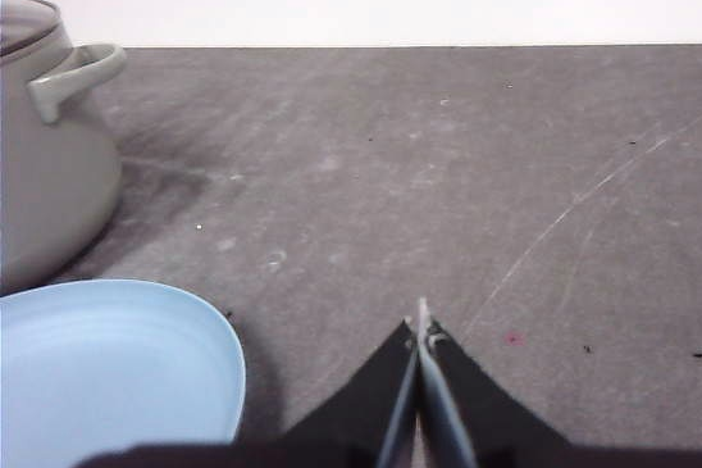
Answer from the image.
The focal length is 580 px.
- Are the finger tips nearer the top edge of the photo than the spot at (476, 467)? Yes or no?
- yes
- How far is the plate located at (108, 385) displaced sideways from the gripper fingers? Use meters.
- 0.151 m to the left
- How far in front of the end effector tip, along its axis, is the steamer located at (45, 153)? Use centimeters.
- 20.4 cm
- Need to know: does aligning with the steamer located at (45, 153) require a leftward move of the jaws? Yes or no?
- yes
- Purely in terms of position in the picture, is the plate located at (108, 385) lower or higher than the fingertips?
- lower
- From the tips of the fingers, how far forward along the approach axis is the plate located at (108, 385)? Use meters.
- 0.118 m
